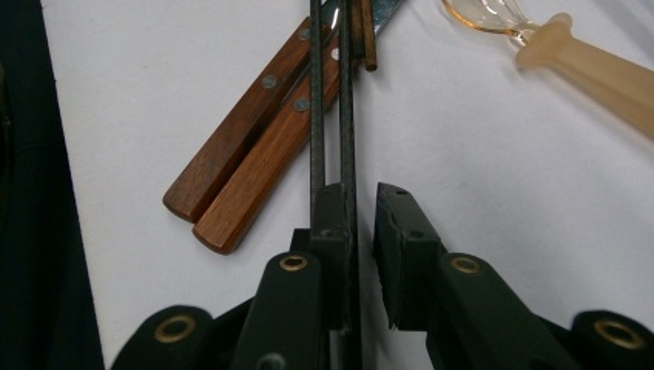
If I'm looking through this camera, how far away is the translucent amber spoon at pixel (571, 59)? Approx. 12.4 cm
Distance of pixel (107, 170) from the lens? Approx. 13.7 cm
Range to pixel (173, 159)? Approx. 13.6 cm
Can you tell how far pixel (71, 228) is from the camera? Approx. 19.2 cm
Depth of pixel (138, 281) from the viewer? Approx. 12.1 cm
If I'm looking through this camera, how far away is pixel (353, 201)? Approx. 9.7 cm
I want to know how far pixel (400, 76) is from the camera. Approx. 13.9 cm
Judging from the image, how far is the translucent amber spoon at pixel (571, 59) from pixel (353, 201)? Approx. 10.2 cm
